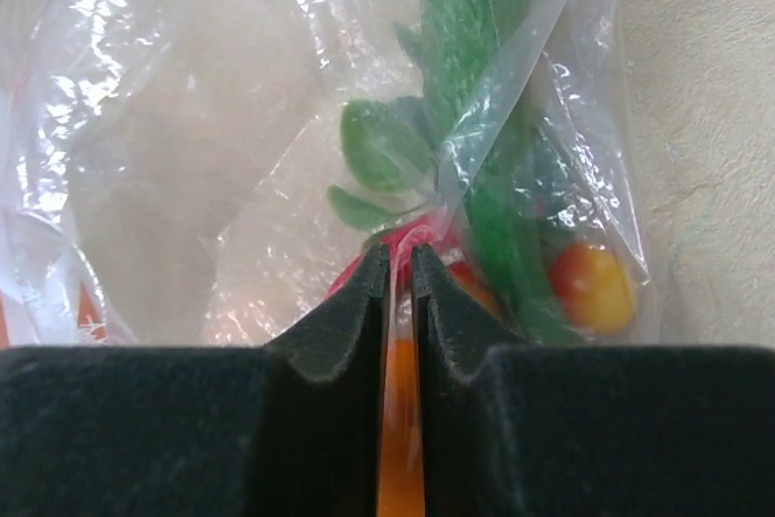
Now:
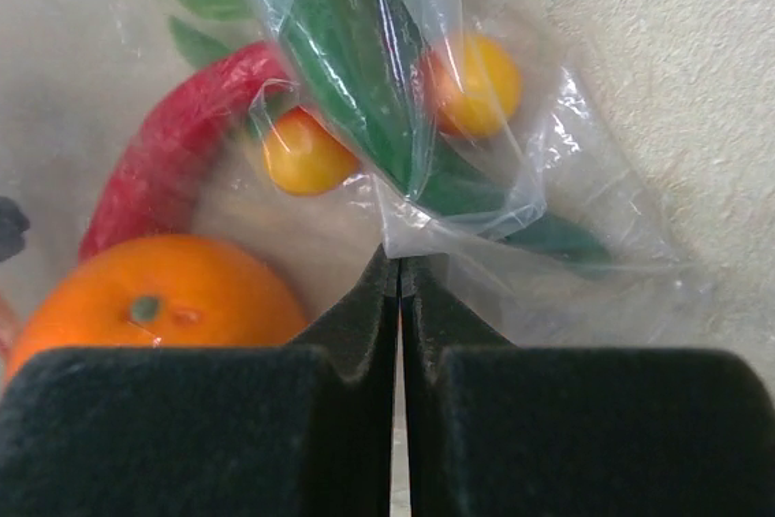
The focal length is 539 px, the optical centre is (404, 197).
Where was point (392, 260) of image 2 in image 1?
on the gripper
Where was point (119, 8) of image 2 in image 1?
[286, 168]
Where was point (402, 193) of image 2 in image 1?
hidden
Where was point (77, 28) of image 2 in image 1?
[244, 174]
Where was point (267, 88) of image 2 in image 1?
hidden
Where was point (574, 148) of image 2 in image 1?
hidden
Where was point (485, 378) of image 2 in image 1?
on the gripper
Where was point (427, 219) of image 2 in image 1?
hidden
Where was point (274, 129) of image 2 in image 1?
hidden
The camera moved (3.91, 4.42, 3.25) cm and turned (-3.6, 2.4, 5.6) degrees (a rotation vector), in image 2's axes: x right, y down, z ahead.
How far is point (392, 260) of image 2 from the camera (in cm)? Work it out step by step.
In image 1: it moves with the camera, so can't triangulate
Estimated depth ≈ 12.9 cm
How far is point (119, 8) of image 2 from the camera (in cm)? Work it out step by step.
In image 1: (286, 168)
Lens distortion: small
Corrected for the turn = (286, 168) rotated by (3.6, -2.4, -5.6) degrees = (258, 146)
Parallax in x = 258 - 119 = 139 px
Pixels from centre = 258 - 404 = -146 px
Depth = (focal length · move right - pixels from centre · move ahead) / parallax = (539 · 3.91 - (-146) · 3.25) / 139 = (2107.49 - (-474.5)) / 139 = 2581.99 / 139 = 18.6 cm
